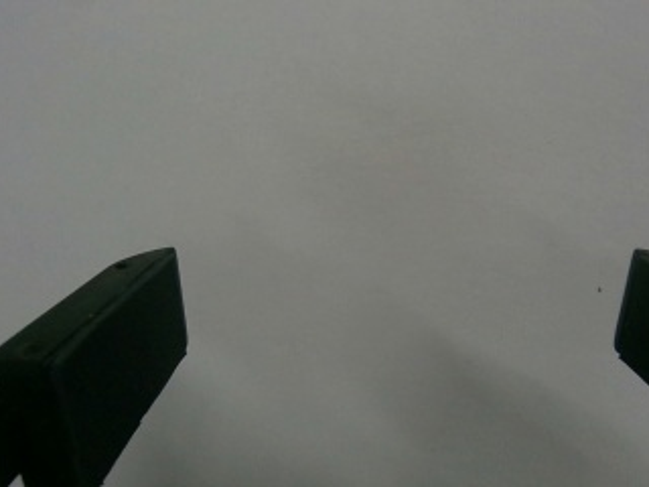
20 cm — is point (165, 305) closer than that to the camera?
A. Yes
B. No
A
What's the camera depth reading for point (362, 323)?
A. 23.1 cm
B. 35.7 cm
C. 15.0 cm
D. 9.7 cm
C
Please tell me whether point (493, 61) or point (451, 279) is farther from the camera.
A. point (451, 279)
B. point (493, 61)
B
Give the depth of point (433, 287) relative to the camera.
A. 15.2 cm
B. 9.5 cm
A
